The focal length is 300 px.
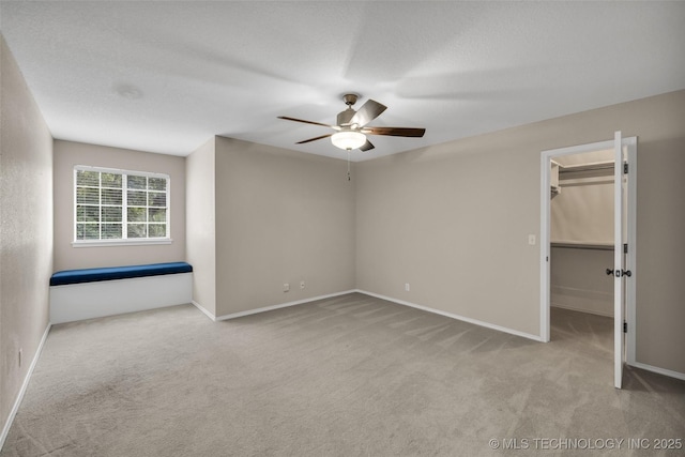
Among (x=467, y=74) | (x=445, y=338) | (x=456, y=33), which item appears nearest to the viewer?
(x=456, y=33)

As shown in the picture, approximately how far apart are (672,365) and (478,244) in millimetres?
1971

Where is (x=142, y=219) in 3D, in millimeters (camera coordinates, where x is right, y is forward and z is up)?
(-3255, 4941, 140)

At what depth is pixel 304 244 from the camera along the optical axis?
16.4 feet

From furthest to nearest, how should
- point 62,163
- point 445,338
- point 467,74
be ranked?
1. point 62,163
2. point 445,338
3. point 467,74

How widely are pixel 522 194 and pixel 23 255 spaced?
190 inches

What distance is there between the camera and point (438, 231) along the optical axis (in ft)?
14.4

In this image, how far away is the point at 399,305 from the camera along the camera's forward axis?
481cm

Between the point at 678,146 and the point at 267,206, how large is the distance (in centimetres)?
449

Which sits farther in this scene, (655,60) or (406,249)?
(406,249)

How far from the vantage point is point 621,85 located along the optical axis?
2520 mm

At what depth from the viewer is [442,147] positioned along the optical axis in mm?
4320

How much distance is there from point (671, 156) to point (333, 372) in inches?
138

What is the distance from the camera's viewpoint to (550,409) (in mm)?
2160

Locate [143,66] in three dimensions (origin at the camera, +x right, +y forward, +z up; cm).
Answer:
(-148, 226, 120)

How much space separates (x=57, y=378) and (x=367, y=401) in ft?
8.66

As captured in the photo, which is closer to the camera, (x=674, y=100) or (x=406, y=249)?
(x=674, y=100)

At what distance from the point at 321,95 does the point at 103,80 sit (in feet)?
5.83

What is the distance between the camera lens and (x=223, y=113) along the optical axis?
10.6ft

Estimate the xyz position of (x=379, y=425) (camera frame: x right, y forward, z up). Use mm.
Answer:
(244, 2004, -1302)

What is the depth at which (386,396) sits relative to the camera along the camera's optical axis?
2.33 metres

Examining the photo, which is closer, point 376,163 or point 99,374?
point 99,374

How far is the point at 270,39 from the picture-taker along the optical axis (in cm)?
192
